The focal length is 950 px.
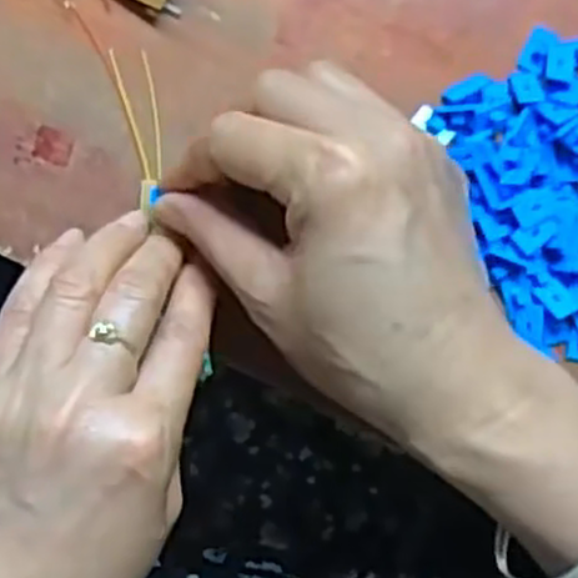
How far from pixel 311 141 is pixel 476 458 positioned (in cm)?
9.9

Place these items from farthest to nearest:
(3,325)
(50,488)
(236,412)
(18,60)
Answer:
(236,412) > (18,60) > (3,325) > (50,488)

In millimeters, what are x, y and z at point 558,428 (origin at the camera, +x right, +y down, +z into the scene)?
(74, 39, 278)

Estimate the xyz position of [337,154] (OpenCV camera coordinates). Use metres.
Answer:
(0.013, -0.037, 0.264)

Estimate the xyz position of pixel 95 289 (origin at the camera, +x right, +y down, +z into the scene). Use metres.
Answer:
(-0.060, 0.000, 0.292)

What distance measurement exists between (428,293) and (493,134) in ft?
0.34

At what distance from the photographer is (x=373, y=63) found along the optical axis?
35.0 cm

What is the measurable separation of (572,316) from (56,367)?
0.609 feet

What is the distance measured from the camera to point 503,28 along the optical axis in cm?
35.7

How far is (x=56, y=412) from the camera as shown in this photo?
265 millimetres

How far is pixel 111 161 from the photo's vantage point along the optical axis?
13.31 inches

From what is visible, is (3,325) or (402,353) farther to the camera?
(3,325)

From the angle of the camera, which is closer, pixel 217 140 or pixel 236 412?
pixel 217 140

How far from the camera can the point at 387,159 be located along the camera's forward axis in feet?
0.89

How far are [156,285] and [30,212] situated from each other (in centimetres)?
7.0

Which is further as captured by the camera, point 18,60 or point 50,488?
point 18,60

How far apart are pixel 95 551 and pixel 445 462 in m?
0.10

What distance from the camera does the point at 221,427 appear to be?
1.411ft

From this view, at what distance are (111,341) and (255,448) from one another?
0.17m

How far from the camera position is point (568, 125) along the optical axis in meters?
0.35

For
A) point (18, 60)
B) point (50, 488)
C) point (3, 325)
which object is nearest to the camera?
point (50, 488)

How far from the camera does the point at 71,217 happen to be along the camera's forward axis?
0.34 m

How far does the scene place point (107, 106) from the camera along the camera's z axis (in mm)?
338
